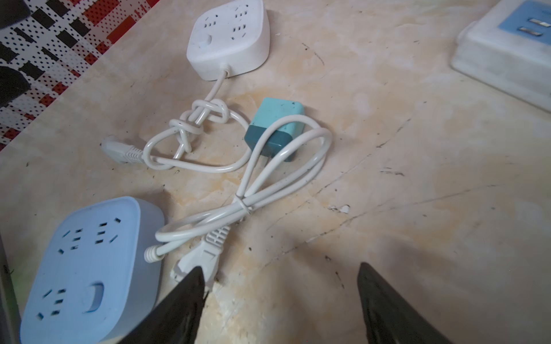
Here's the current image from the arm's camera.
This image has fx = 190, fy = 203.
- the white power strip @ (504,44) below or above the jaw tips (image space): Above
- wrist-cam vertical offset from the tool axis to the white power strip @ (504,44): Up by 9.9 cm
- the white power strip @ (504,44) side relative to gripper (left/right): Right
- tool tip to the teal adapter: 12.2 cm
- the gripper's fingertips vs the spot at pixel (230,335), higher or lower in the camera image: Higher
